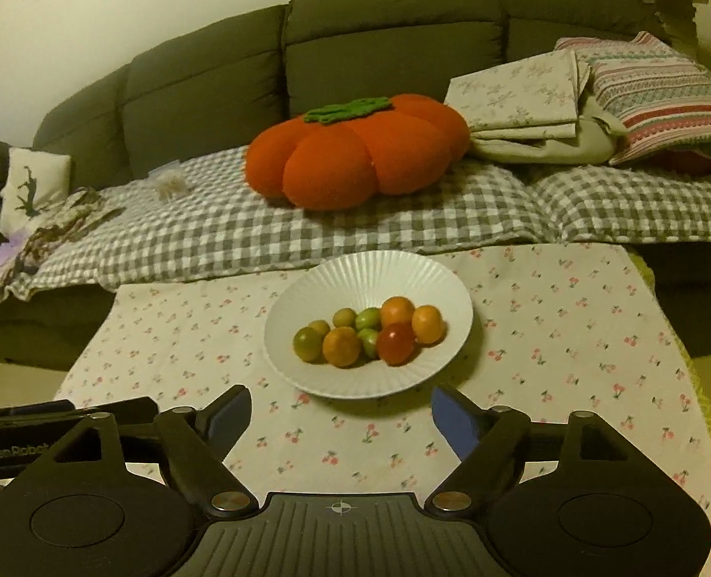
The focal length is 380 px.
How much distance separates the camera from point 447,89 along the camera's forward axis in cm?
82.1

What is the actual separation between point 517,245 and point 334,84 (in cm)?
69.5

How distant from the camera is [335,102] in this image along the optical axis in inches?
35.84

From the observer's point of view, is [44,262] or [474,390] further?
[44,262]

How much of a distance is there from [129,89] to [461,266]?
123.3 centimetres

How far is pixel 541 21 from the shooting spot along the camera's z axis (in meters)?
0.719

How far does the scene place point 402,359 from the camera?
346 mm

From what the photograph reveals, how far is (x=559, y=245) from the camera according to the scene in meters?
0.443

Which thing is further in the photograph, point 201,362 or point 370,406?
point 201,362

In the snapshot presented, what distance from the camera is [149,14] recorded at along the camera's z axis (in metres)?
0.948

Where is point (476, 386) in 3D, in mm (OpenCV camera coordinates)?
(114, 92, 336)

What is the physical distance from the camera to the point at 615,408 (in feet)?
0.902

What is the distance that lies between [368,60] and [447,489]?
1006mm

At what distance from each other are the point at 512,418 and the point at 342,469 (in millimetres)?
247

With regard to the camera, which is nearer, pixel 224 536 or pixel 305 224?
pixel 224 536

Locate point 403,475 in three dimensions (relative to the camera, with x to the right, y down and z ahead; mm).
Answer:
(40, 152, 280)

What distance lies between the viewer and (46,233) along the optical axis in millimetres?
792

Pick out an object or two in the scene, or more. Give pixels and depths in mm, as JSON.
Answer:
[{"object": "desk", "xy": [570, 335], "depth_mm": 354}, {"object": "white ribbed plate", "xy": [423, 275], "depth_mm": 430}]
